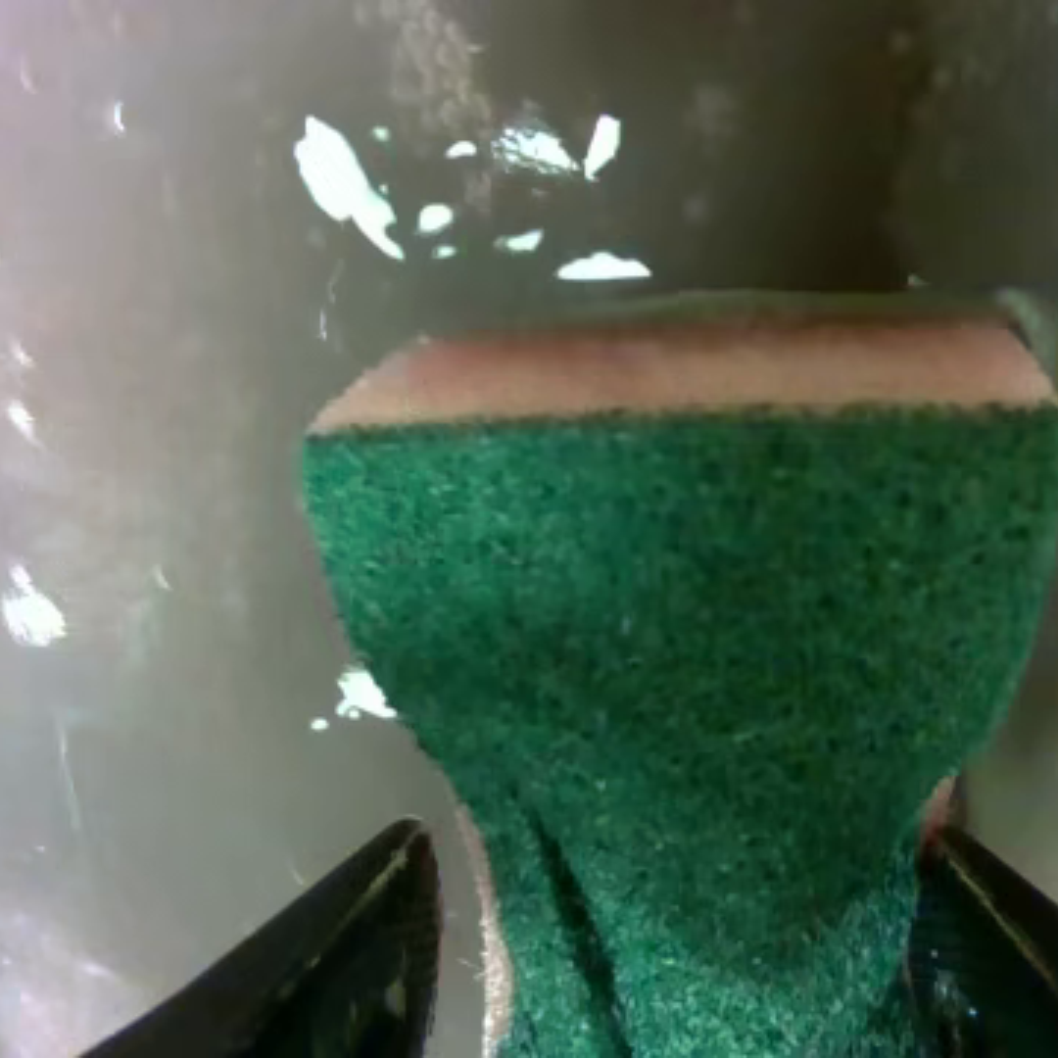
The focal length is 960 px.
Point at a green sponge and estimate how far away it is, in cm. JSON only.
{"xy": [680, 592], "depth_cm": 7.0}
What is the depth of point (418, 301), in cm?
8.8
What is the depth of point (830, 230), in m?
0.083
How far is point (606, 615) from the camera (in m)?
0.071
